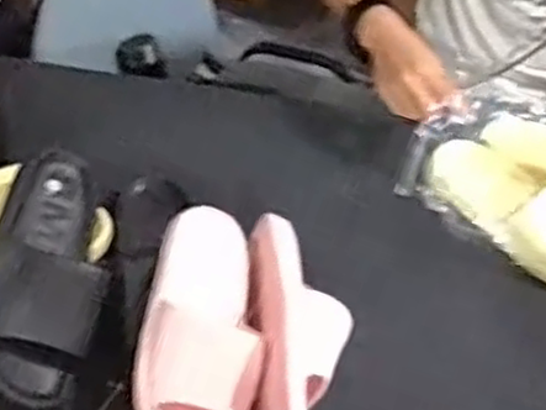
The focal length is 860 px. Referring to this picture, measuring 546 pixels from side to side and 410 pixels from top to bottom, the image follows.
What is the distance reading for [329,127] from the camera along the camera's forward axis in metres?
1.12

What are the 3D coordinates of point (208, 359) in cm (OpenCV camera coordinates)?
(-5.6, 13.6, 76.0)

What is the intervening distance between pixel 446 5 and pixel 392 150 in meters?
0.30

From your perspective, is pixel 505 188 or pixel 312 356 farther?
pixel 505 188

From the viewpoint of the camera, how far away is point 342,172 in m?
1.10

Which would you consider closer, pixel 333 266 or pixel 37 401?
pixel 37 401

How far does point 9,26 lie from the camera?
1329mm

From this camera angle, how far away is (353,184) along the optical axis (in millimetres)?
1096

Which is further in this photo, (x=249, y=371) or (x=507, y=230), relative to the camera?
(x=507, y=230)

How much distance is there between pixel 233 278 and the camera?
839 mm

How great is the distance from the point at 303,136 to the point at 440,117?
0.721 feet

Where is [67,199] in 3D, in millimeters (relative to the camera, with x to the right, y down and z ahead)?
(-210, -6, 887)

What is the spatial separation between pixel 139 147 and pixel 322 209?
9.52 inches

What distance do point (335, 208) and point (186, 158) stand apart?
199 mm

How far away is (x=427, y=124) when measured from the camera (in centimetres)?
96.2

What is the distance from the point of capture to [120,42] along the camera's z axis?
52.80 inches

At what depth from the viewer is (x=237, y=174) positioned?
110.9 centimetres

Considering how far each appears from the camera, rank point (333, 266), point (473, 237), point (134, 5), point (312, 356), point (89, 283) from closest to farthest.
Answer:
point (312, 356) → point (89, 283) → point (473, 237) → point (333, 266) → point (134, 5)

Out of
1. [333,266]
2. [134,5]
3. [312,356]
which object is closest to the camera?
[312,356]

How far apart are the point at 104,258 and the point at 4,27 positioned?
576mm

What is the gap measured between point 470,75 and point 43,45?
611 millimetres

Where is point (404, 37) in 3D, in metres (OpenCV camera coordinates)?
(0.151, -0.191, 0.986)

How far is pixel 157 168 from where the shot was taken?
1.09 m
